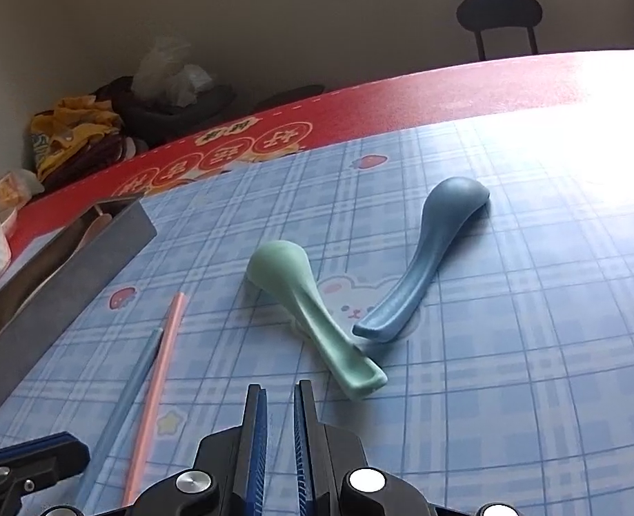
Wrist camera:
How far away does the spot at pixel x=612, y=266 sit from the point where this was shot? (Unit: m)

0.176 meters

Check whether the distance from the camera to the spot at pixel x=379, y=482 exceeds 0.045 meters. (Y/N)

Y

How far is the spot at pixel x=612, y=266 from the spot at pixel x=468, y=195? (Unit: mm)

91 millimeters

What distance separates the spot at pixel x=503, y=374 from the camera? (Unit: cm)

15.5 centimeters

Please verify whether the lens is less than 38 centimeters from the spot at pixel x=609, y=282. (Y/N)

Y

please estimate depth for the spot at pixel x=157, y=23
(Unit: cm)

115.5 centimeters

